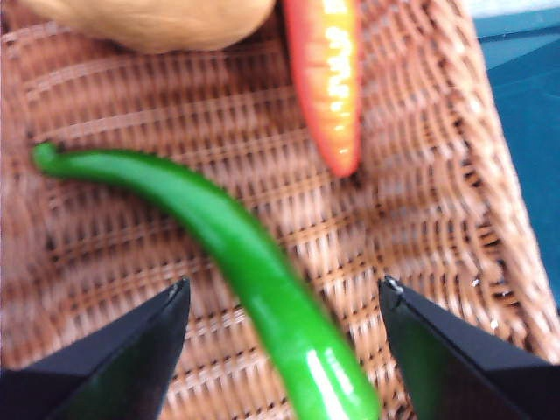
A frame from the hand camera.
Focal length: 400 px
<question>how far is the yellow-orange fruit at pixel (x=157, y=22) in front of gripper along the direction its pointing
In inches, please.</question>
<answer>1.5</answer>
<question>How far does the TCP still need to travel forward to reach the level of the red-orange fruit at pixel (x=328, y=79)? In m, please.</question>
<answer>0.051</answer>
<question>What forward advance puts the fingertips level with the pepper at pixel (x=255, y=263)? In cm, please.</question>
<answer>1.3</answer>
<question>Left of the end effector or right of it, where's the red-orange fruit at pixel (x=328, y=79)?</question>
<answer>right</answer>
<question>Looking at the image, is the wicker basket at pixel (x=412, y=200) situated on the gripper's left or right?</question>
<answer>right</answer>
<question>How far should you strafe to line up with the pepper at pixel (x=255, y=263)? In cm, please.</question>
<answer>left 1.1</answer>
